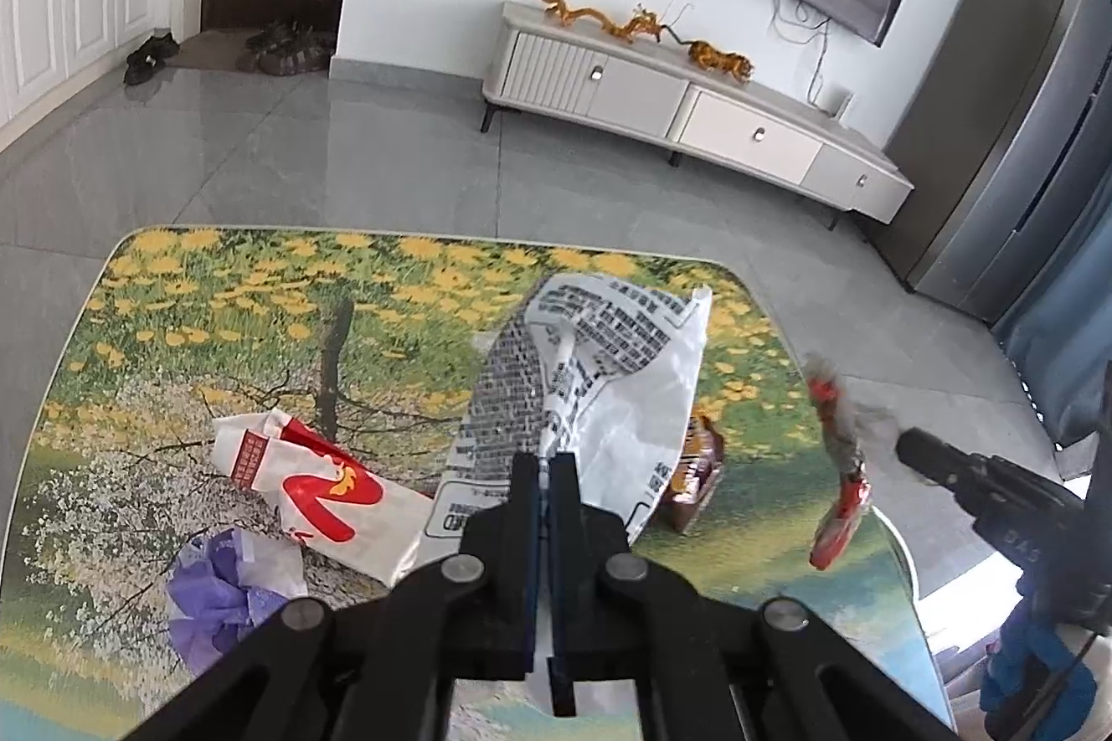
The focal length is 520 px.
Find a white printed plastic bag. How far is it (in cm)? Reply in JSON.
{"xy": [591, 369], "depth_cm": 13.7}
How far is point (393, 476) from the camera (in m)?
0.265
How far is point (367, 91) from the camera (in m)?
1.635
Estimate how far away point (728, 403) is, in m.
0.373
